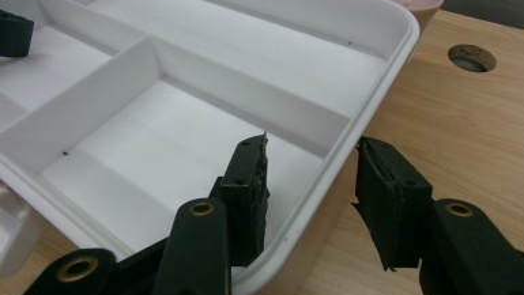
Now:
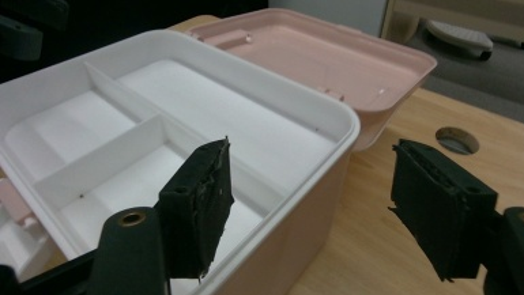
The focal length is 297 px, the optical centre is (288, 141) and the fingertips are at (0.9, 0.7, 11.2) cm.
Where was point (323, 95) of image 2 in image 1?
out of view
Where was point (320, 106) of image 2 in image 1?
[356, 10]
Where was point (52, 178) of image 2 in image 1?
[14, 133]
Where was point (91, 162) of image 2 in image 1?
[66, 107]
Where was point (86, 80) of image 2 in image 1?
[39, 12]
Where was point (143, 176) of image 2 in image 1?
[142, 120]
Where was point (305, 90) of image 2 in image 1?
out of view
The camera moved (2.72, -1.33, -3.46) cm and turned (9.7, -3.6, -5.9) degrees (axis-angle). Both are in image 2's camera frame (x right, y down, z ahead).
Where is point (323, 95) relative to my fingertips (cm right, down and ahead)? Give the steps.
Same point in image 1: out of view, so can't triangulate
Depth ≈ 19.3 cm
Right of the camera = (x − centre x) × depth / focal length = (323 − 288) × 19.3 / 297 = 2.3 cm
Down from the camera = (y − centre y) × depth / focal length = (95 − 141) × 19.3 / 297 = -3.0 cm
From the fingertips = (right, down, depth) − fingertips = (2.3, -3.0, 19.3) − (0.9, 0.7, 11.2) = (1.4, -3.7, 8.1) cm
Between the fingers? no
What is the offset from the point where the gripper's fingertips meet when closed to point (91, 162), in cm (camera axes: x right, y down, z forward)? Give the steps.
Same point in image 1: (66, 107)
Lens distortion: small
Corrected for the turn = (66, 107) rotated by (-9.7, 3.6, 5.9) degrees = (98, 137)
Disparity in y = 137 − 162 = -25 px
Pixels from centre = 137 − 141 = -4 px
Depth = (focal length × move down − pixels from centre × move ahead) / disparity = (297 × (-1.33) − (-4) × (-3.46)) / (-25) = (-395.01 − 13.84) / (-25) = -408.85 / (-25) = 16.4 cm
Right of the camera = (x − centre x) × depth / focal length = (91 − 288) × 16.4 / 297 = -10.9 cm
Down from the camera = (y − centre y) × depth / focal length = (162 − 141) × 16.4 / 297 = 1.2 cm
From the fingertips = (right, down, depth) − fingertips = (-10.9, 1.2, 16.4) − (0.9, 0.7, 11.2) = (-11.8, 0.5, 5.2) cm
Between the fingers? no
